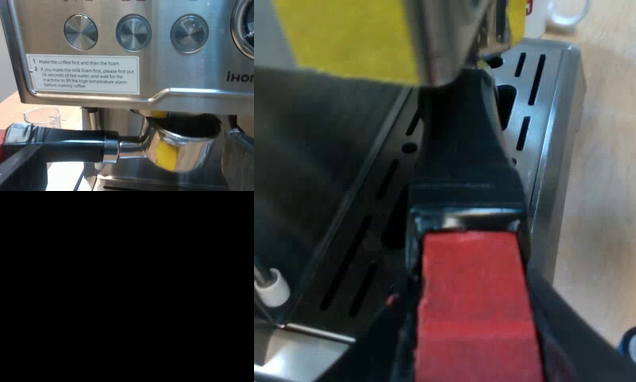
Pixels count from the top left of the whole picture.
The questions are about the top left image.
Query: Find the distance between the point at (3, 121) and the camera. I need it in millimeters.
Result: 576 millimeters
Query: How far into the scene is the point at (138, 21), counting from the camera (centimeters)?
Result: 13.5 centimeters
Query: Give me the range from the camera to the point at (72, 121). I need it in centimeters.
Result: 56.7 centimeters
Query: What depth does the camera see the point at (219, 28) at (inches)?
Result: 5.2 inches
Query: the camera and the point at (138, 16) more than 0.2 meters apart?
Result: no
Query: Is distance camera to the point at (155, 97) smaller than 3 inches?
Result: no
